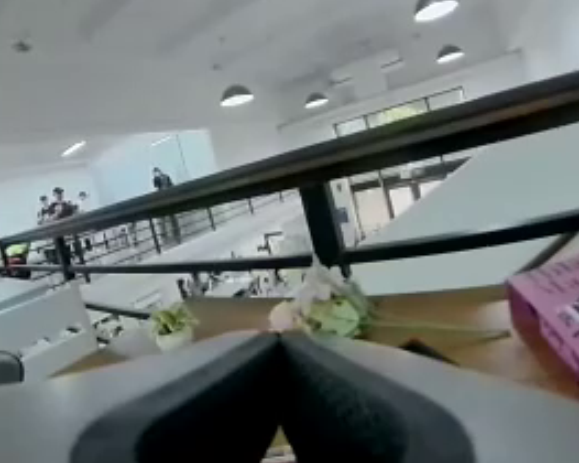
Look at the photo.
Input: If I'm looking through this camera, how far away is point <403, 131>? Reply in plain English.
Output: The range from the camera to point <403, 131> is 53 centimeters.
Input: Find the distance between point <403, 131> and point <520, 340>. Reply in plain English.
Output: Between point <403, 131> and point <520, 340>, the distance is 36 centimeters.
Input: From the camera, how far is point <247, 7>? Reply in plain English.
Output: The distance between the lens and point <247, 7> is 389 centimeters.
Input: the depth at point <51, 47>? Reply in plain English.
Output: From the lens, point <51, 47> is about 315 centimeters away.
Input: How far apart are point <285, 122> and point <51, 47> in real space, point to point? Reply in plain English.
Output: In the real scene, point <285, 122> and point <51, 47> are separated by 423 centimeters, point to point.
